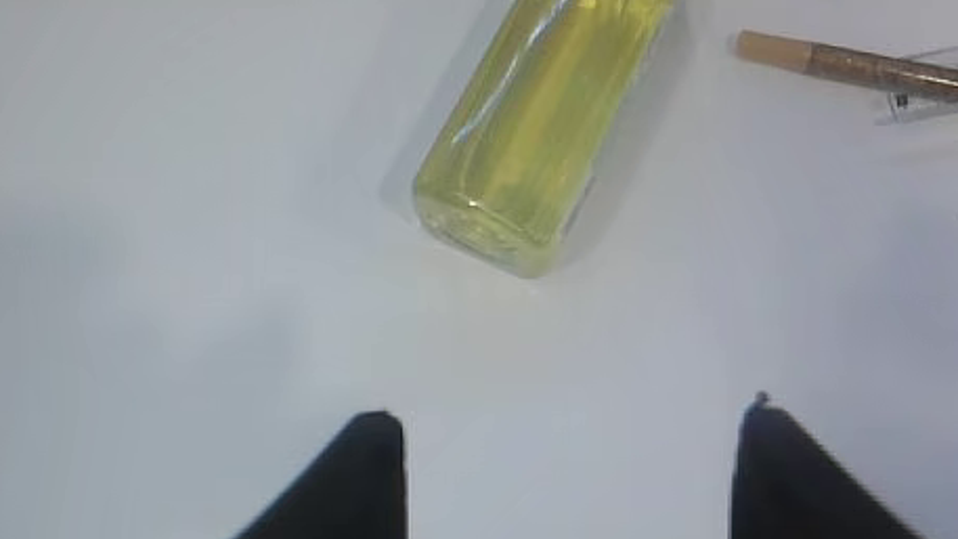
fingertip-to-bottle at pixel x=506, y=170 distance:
272 millimetres
